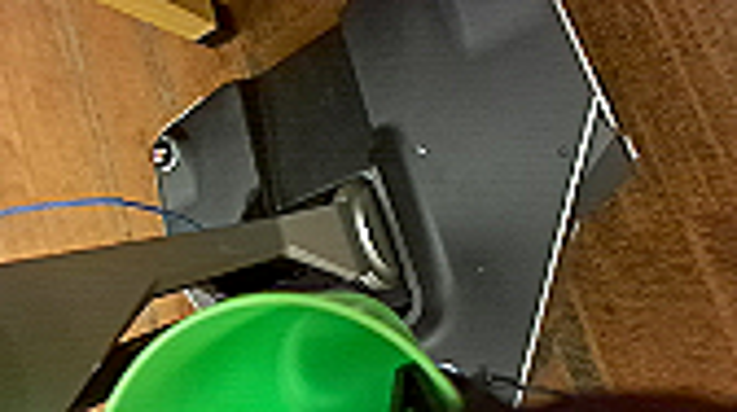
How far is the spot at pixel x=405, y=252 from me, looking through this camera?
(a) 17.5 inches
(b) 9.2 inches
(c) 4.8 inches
(a)
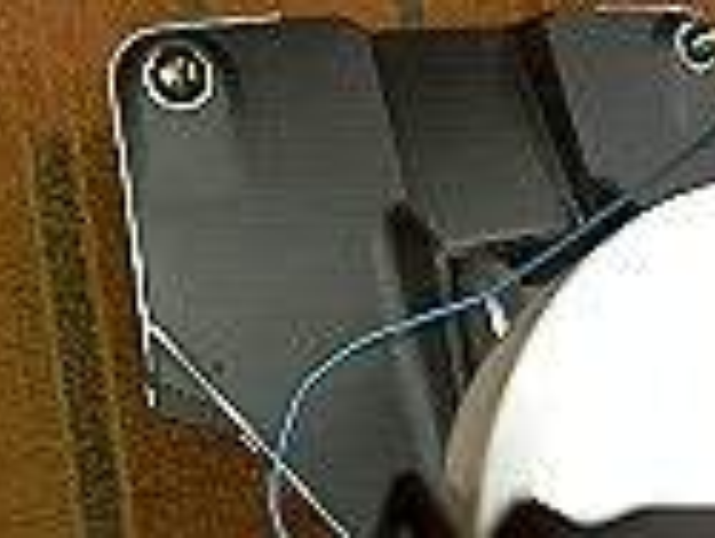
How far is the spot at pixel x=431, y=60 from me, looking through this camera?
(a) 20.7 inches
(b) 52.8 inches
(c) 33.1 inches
(a)
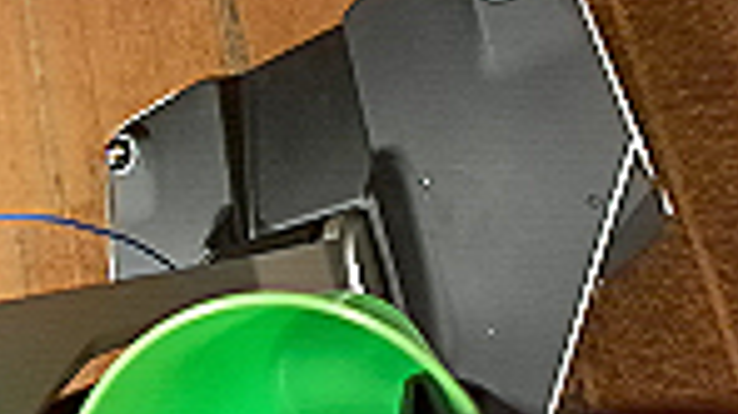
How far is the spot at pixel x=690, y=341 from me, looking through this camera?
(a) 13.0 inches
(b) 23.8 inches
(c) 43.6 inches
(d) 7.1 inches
(b)
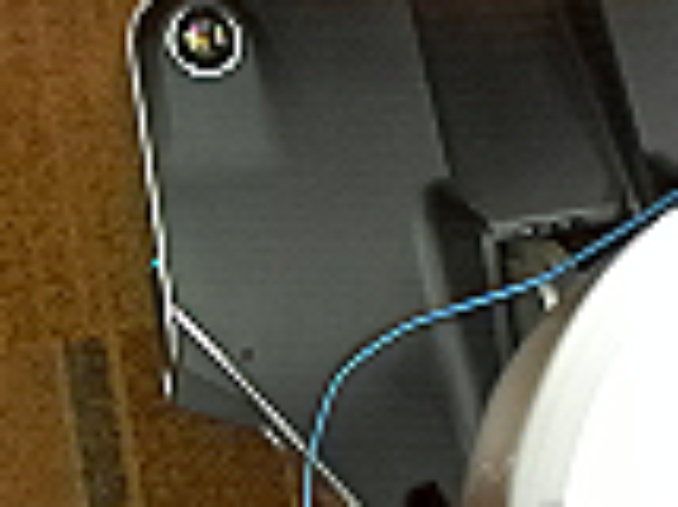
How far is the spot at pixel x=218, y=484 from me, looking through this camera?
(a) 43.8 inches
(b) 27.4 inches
(b)
